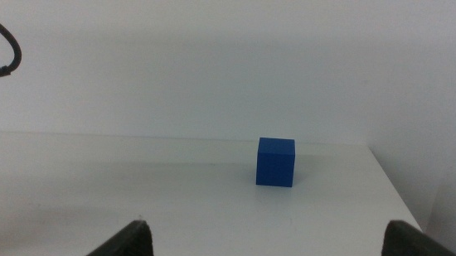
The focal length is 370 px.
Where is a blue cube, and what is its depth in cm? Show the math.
Location: (276, 152)
Edge pixels: (274, 185), (277, 138)
Span in pixels = √((277 − 274)² + (185 − 138)²) = 47 px
Actual span ≈ 6.6 cm
Distance = focal length × actual span / span in pixels = 370 × 6.6 / 47 = 52.0 cm
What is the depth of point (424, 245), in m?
0.097
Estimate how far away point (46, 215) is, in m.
0.442
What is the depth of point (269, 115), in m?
0.636
